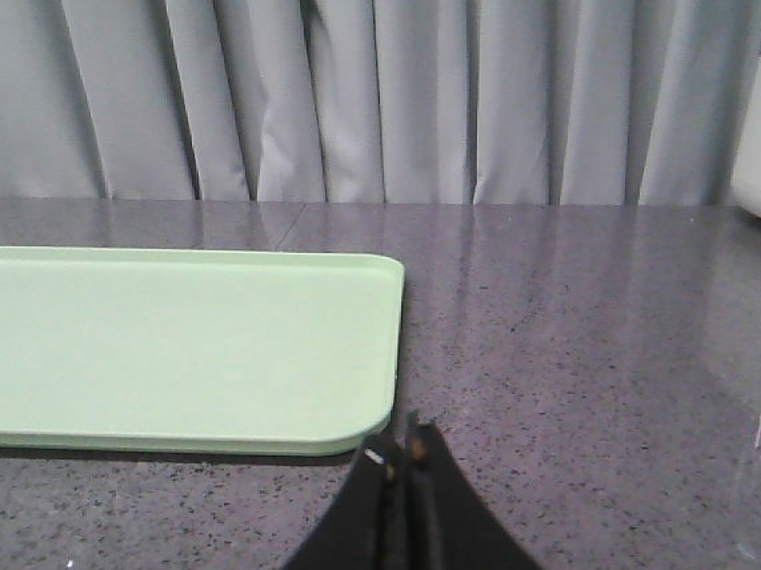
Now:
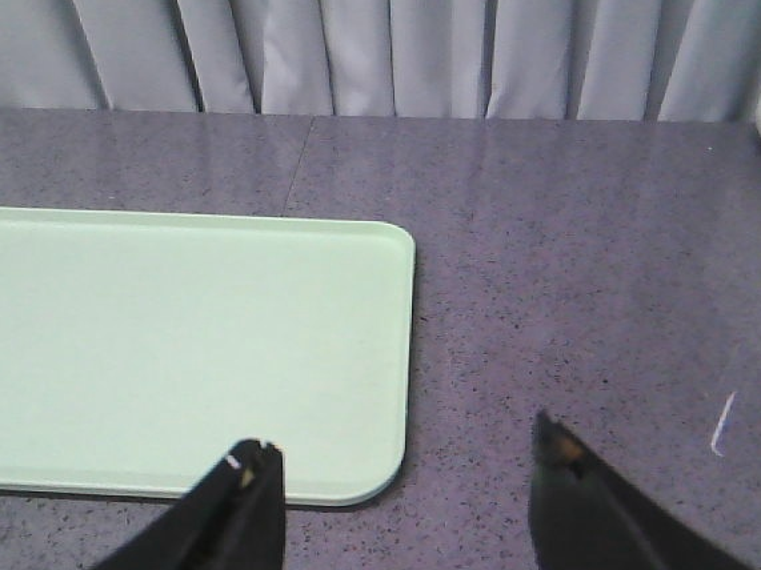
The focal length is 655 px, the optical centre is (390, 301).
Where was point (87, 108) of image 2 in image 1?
[86, 197]
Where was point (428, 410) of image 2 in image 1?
[420, 388]
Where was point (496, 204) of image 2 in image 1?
[486, 252]
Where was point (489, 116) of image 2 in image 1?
[476, 200]
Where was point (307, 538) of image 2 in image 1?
[278, 488]
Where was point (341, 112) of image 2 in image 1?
[333, 197]
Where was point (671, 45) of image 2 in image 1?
[642, 134]
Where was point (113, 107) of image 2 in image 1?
[112, 195]
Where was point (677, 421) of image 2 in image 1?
[696, 395]
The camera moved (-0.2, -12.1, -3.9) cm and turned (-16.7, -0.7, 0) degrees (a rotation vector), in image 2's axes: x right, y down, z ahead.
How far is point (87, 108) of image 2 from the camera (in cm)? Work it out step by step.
In image 1: (86, 197)
Lens distortion: small
Corrected for the turn = (86, 197) rotated by (16.7, 0.7, 0) degrees = (67, -13)
Parallax in y = -13 - 108 = -121 px
Pixels from centre = -13 - 301 = -314 px
Depth = (focal length * move down - pixels from centre * move ahead) / parallax = (655 * (-12.1) - (-314) * (-3.9)) / (-121) = (-7925.5 - 1224.6) / (-121) = -9150.1 / (-121) = 75.6 cm
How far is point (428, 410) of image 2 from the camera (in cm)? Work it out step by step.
In image 1: (420, 388)
Lens distortion: small
Corrected for the turn = (420, 388) rotated by (16.7, 0.7, 0) degrees = (428, 196)
Parallax in y = 196 - 410 = -214 px
Pixels from centre = 196 - 301 = -105 px
Depth = (focal length * move down - pixels from centre * move ahead) / parallax = (655 * (-12.1) - (-105) * (-3.9)) / (-214) = (-7925.5 - 409.5) / (-214) = -8335 / (-214) = 38.9 cm
